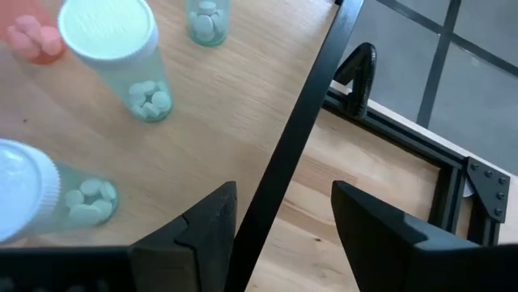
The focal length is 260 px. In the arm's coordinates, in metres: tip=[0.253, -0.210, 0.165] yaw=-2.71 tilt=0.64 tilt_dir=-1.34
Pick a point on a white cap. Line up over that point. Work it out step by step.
White cap: pixel (29, 174)
Going straight down, the gripper lands at: (249, 207)
Error right in the picture ≈ -0.114 m
Error up in the picture ≈ 0.008 m
Picture right, in the arm's axes = (cos(yaw), sin(yaw)) = (cos(-2.71), sin(-2.71)) = (-0.908, -0.418)
Picture up, in the arm's axes = (-sin(yaw), cos(yaw)) = (0.418, -0.908)
Move = error right × picture right + error up × picture up = -0.114 × (-0.908, -0.418) + 0.008 × (0.418, -0.908) = (0.107, 0.040) m
Target = tip + move = (0.253, -0.210) + (0.107, 0.040) = (0.360, -0.170) m
Length of the move = √(0.107² + 0.040²) = 0.114 m
Already lined up (within 0.02 m)? 0.114 ≥ 0.02, so no
